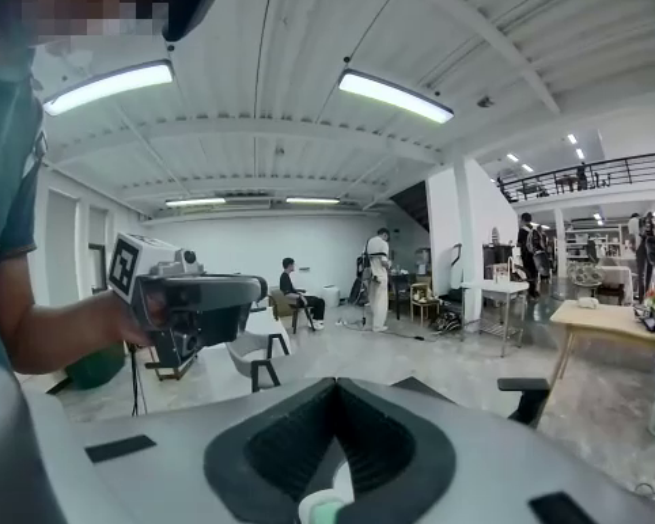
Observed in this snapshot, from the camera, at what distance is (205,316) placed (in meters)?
0.228

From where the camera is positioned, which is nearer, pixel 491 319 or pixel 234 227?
pixel 491 319

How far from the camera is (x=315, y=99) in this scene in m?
1.865

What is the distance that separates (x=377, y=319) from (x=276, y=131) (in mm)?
3028

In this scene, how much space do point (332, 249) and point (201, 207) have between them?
3479mm

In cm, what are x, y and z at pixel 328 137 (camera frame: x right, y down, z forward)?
(-0.5, -156.2, 237.2)

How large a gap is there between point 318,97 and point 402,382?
2.488 metres

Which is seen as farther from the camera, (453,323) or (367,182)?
(367,182)

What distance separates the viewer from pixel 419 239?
19.548ft

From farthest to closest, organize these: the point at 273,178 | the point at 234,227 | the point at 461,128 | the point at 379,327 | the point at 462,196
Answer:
the point at 234,227 > the point at 273,178 > the point at 379,327 > the point at 462,196 > the point at 461,128

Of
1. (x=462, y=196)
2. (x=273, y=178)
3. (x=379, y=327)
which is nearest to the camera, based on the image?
(x=462, y=196)

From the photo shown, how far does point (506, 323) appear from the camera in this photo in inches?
66.95

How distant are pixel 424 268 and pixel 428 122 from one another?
9.879 ft

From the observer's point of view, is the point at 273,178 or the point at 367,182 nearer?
the point at 273,178

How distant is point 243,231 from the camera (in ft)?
16.453

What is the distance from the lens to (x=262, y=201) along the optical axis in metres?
4.728

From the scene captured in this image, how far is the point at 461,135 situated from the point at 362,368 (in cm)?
341.4

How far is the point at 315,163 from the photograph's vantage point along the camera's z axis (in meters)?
3.418

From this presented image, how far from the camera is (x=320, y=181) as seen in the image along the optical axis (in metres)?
4.143

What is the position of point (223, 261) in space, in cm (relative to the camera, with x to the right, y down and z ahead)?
(-262.1, -4.5, 487.0)

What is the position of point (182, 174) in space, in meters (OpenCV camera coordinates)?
(-2.506, -1.550, 3.037)

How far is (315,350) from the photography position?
8.773 feet

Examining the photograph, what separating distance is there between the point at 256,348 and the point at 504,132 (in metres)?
3.633
